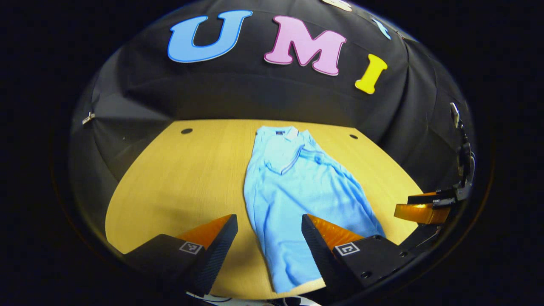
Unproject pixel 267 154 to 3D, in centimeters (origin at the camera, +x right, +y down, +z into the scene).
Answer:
(-2.3, -0.4, 40.9)

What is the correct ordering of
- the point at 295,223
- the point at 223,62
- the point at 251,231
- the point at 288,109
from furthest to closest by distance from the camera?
the point at 288,109, the point at 223,62, the point at 295,223, the point at 251,231

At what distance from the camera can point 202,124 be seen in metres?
0.54

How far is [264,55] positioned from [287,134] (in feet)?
1.25

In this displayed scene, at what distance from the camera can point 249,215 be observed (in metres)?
0.24

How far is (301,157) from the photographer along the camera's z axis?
41.7cm

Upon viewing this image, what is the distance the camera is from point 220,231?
0.302 feet

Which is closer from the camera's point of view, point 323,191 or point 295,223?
point 295,223

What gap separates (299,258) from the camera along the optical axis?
170mm

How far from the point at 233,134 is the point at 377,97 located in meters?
0.86

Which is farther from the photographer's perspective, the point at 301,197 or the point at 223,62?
the point at 223,62

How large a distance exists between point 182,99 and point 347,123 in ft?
2.97

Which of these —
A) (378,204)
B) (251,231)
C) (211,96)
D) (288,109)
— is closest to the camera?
(251,231)

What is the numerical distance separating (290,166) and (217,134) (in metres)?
0.31

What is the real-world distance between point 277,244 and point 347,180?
0.865 ft

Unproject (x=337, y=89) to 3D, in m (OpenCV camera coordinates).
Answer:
(0.310, -0.378, 0.555)

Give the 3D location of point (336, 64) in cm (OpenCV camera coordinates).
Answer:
(28.1, -47.2, 44.2)

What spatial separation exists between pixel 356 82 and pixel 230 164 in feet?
2.42

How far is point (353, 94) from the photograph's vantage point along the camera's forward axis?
0.58 m

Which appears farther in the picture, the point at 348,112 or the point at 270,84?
the point at 348,112

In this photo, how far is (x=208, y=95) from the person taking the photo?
1.571 ft

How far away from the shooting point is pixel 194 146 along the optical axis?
401mm

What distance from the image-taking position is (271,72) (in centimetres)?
45.0
